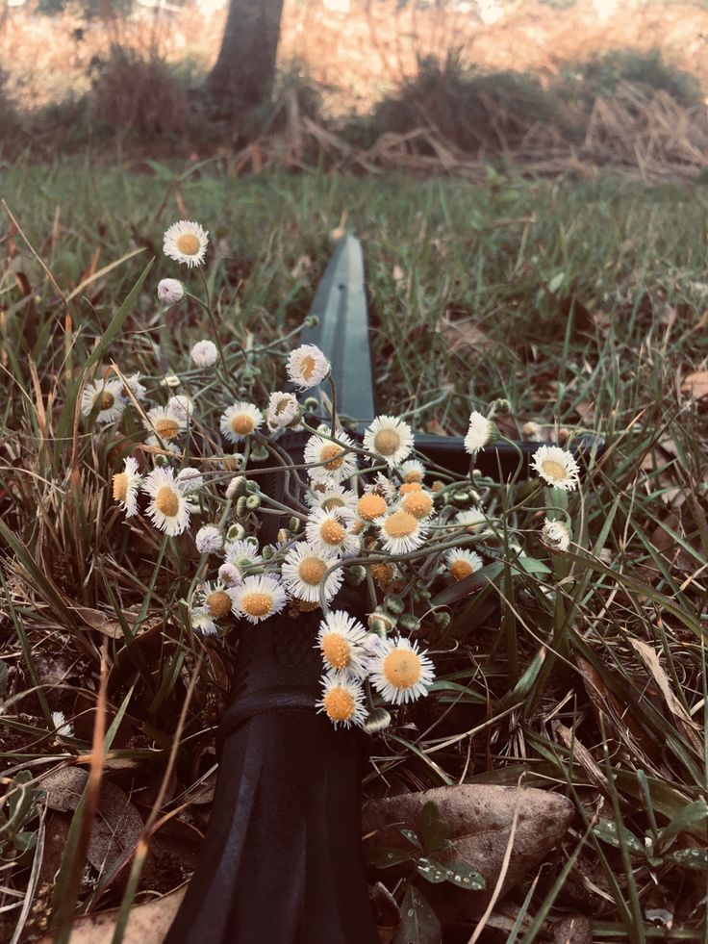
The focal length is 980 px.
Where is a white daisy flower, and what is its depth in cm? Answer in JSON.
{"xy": [167, 502], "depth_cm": 25.6}
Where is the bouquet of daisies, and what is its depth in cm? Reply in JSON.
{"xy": [316, 514], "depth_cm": 24.8}
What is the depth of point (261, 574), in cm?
24.4
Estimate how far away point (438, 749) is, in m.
0.242
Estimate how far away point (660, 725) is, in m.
0.244
